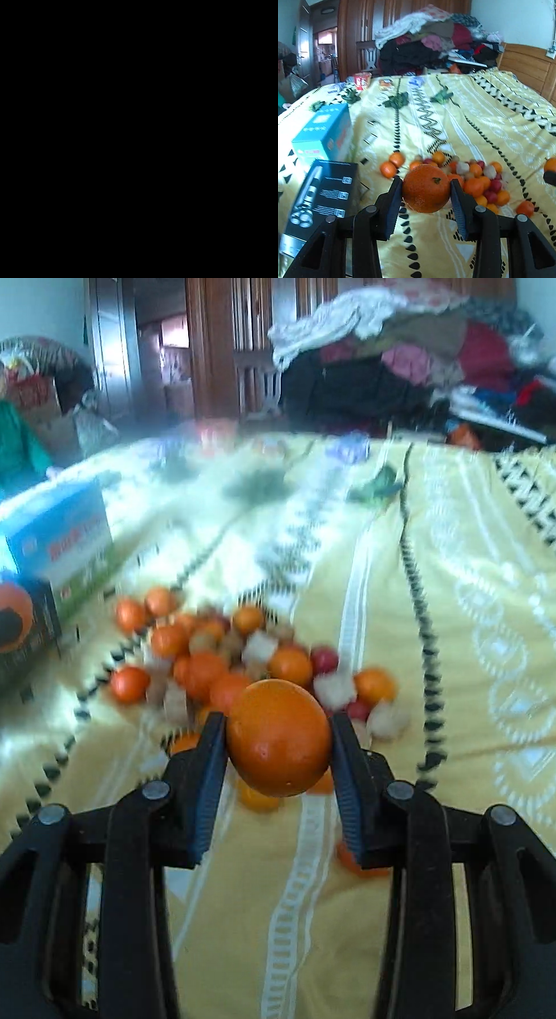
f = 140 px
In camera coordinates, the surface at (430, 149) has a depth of 417 millimetres.
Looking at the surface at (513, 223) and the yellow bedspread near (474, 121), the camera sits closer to the surface at (513, 223).
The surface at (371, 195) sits 277 millimetres from the camera.
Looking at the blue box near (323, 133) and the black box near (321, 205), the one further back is the blue box.
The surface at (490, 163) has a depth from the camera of 359 millimetres.
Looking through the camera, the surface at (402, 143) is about 429 millimetres away.
